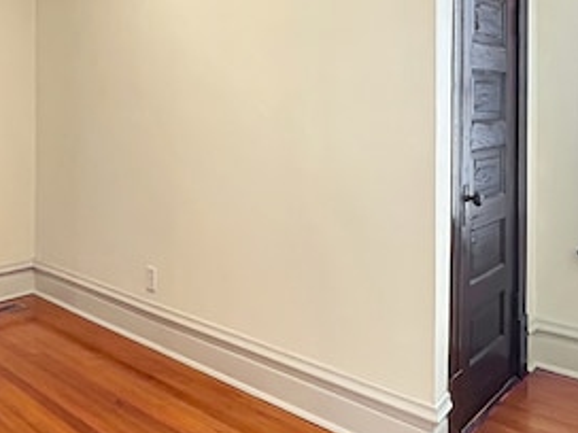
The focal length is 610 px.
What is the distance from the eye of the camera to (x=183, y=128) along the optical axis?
2924mm

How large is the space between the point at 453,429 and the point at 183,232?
1.47 m

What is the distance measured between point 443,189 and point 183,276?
4.73ft

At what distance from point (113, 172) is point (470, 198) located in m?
1.96

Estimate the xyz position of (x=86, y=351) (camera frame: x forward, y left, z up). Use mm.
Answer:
(3177, 1024, -657)

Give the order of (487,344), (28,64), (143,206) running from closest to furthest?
(487,344), (143,206), (28,64)

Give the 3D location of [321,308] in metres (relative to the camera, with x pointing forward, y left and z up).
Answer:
(2.47, -0.13, -0.35)

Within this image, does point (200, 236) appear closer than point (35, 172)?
Yes

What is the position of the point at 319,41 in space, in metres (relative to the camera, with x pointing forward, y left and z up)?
(2.30, -0.12, 0.69)

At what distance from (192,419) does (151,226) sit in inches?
40.7

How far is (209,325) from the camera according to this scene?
9.58 ft

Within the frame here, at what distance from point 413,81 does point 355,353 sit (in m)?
1.04

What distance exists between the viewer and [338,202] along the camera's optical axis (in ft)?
7.72

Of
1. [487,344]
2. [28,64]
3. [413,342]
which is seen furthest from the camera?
[28,64]

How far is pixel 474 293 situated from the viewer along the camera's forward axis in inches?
98.2

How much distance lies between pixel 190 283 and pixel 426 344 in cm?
126

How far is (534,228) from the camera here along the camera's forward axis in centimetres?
301

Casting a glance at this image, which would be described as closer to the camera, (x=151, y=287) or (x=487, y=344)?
(x=487, y=344)

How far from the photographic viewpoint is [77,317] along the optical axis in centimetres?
365

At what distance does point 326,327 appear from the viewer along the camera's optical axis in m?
2.47

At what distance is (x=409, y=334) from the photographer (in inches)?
87.4

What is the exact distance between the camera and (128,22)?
3.15m
